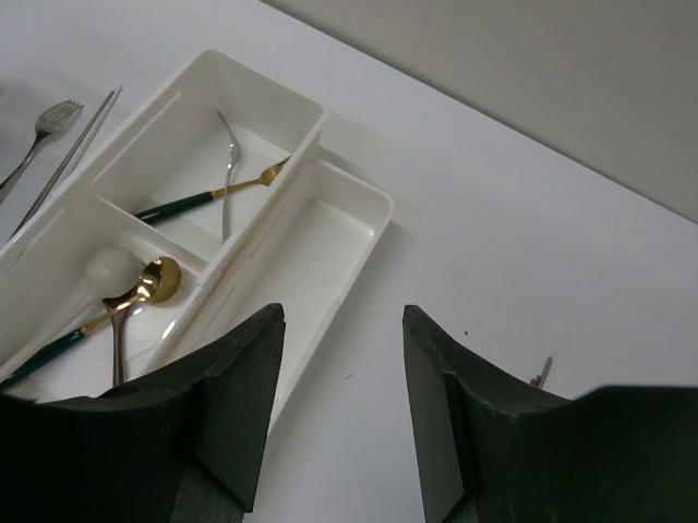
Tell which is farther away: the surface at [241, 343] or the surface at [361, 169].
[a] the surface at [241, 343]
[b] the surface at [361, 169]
b
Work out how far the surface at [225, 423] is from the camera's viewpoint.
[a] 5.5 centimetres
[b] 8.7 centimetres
b
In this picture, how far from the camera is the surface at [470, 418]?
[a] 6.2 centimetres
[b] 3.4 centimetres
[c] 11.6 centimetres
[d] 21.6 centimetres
a
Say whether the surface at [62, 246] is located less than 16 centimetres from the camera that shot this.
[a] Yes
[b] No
b
